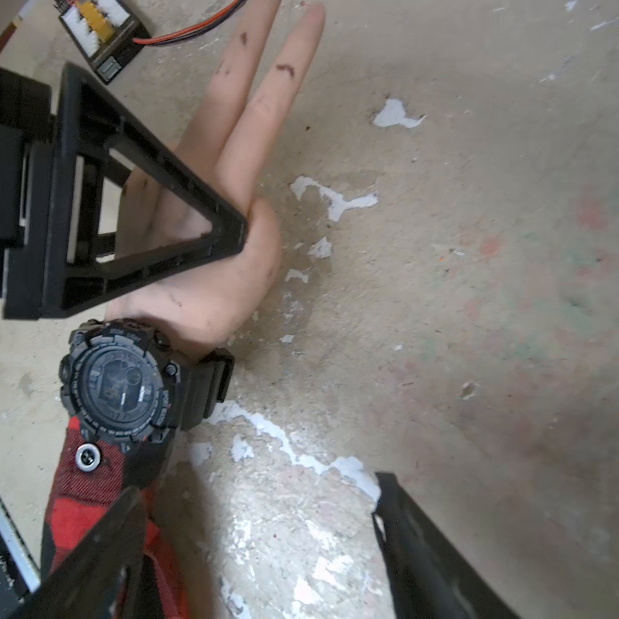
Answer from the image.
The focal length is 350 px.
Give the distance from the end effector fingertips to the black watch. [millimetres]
around 78 mm
